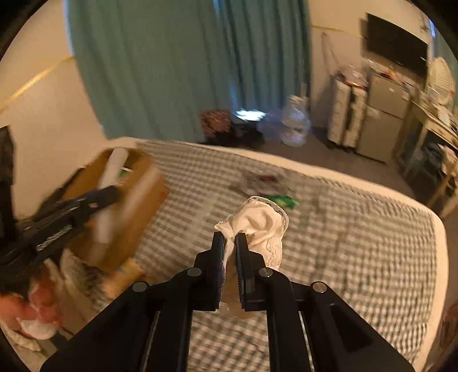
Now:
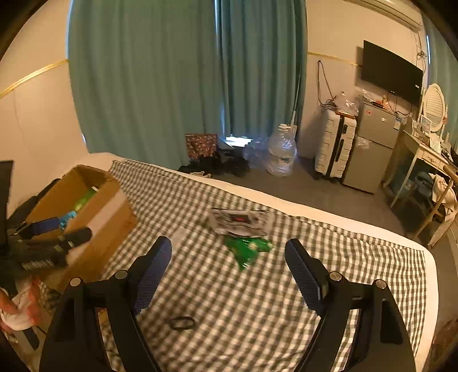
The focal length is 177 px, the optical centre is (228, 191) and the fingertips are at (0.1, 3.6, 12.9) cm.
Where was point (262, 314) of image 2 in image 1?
[294, 263]
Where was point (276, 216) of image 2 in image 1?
[298, 177]
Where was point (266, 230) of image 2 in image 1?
[290, 189]
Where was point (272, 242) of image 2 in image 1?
[297, 199]
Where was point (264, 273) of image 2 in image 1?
[292, 227]
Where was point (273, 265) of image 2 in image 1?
[299, 219]
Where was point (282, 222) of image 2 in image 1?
[303, 182]
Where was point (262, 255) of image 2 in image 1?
[289, 210]
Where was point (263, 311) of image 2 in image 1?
[294, 261]
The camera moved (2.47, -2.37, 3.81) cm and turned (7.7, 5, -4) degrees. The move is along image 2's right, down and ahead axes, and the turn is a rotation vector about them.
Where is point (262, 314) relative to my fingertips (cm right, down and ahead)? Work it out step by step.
Match in image 1: (294, 263)
Lens distortion: too large to triangulate
Estimated depth: about 22.2 cm
Right of the camera: about 5.3 cm
Down from the camera: about 19.0 cm
Offset = (right, down, depth) - fingertips = (5.3, 19.0, 22.2) - (0.1, 3.6, 12.9) = (5.2, 15.4, 9.3) cm
Would closing now pinch that exact spot? no
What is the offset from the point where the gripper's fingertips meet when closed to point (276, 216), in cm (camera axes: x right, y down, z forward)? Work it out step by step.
Match in image 1: (298, 177)
Lens distortion: too large to triangulate
Estimated depth: about 35.4 cm
Right of the camera: about 9.9 cm
Down from the camera: about 5.2 cm
Offset = (right, down, depth) - fingertips = (9.9, 5.2, 35.4) - (0.1, 3.6, 12.9) = (9.8, 1.6, 22.5) cm
Would closing now pinch that exact spot? no
